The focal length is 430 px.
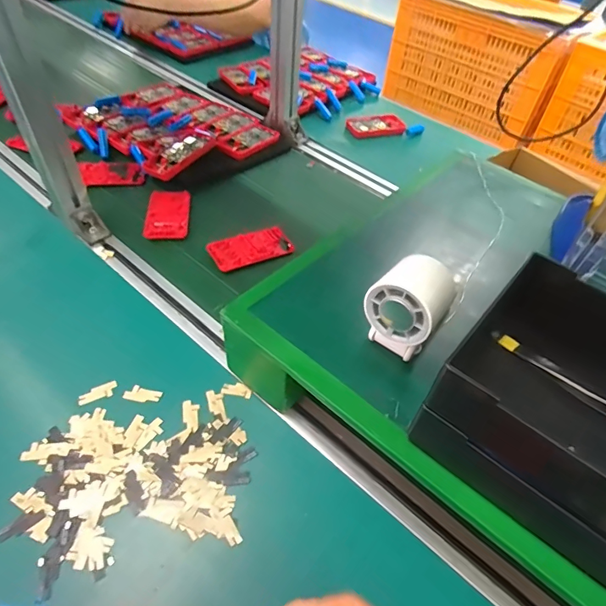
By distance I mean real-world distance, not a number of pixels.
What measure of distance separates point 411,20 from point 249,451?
1699 mm

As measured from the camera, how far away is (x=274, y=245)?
66.1cm

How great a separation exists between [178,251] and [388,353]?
383 mm

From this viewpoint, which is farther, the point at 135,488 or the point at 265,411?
the point at 265,411

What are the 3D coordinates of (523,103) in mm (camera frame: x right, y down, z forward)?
(773, -699, 1519)

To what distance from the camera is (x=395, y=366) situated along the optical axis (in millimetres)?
410

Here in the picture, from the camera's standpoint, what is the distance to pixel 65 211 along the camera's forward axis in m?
0.621

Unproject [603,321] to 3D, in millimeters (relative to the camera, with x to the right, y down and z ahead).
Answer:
(292, 19, 411)

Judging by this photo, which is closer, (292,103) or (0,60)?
(0,60)

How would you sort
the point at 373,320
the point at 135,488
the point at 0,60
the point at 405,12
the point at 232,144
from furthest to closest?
1. the point at 405,12
2. the point at 232,144
3. the point at 0,60
4. the point at 135,488
5. the point at 373,320

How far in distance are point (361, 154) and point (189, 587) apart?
2.688 ft

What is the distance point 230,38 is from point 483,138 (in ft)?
3.336

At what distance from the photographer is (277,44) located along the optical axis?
76.0 cm

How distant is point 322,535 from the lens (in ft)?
1.349

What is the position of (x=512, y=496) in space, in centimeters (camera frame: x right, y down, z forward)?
(16.7, 15.5, 33.4)

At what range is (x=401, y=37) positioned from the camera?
1.637 meters

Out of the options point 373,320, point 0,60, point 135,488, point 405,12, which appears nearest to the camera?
point 373,320

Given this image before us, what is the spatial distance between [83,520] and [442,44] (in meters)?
1.801

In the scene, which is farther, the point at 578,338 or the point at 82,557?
the point at 578,338

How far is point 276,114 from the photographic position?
85.0 cm

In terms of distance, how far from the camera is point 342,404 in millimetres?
385

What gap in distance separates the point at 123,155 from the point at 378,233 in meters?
0.502

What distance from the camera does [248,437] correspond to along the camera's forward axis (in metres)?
0.461
